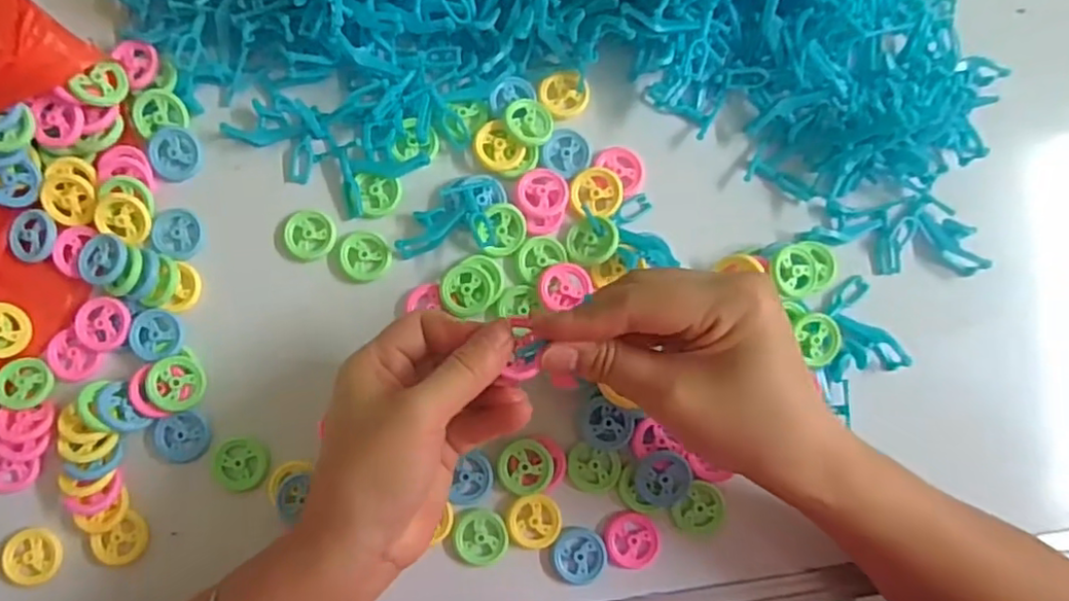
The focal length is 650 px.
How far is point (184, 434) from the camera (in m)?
0.352
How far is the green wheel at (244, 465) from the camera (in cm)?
35.6
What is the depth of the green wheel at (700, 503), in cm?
35.9
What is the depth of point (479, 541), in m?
0.351
